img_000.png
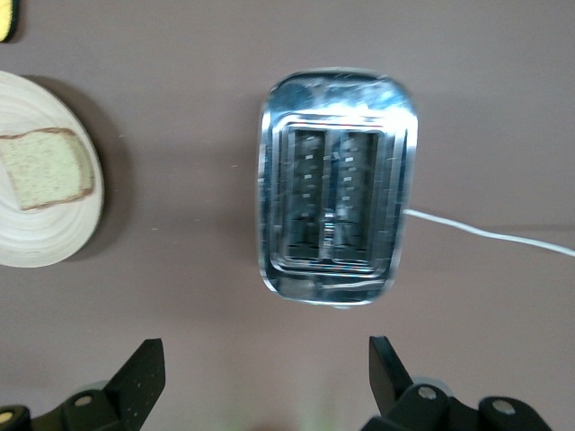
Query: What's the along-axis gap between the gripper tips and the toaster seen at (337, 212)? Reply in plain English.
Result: Measured along the approach axis, the fingertips are short of the toaster seen at (337, 212) by 0.205 metres.
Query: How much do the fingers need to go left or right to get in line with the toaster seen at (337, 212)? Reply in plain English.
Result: The left-right offset of the toaster seen at (337, 212) with respect to the end effector is 0.062 metres to the right.
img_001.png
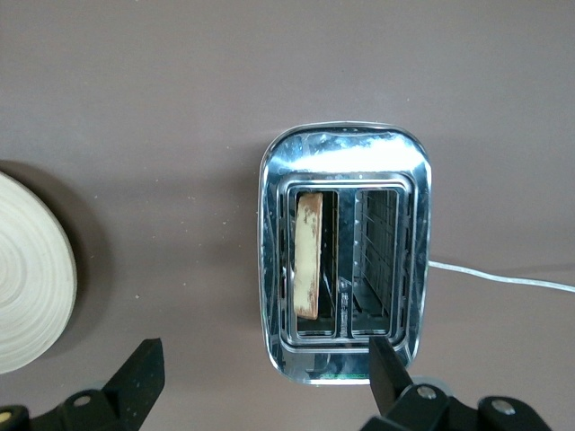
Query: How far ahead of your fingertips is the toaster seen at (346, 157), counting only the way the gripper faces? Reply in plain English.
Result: To be level with the toaster seen at (346, 157), the gripper must still advance 0.139 metres.
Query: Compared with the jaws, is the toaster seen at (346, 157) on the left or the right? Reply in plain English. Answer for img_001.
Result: To line up with the toaster seen at (346, 157), the gripper must shift right.
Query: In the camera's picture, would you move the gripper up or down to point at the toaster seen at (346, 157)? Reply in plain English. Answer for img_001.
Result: To point straight at the toaster seen at (346, 157), the robot's hand shifts in its camera picture up.
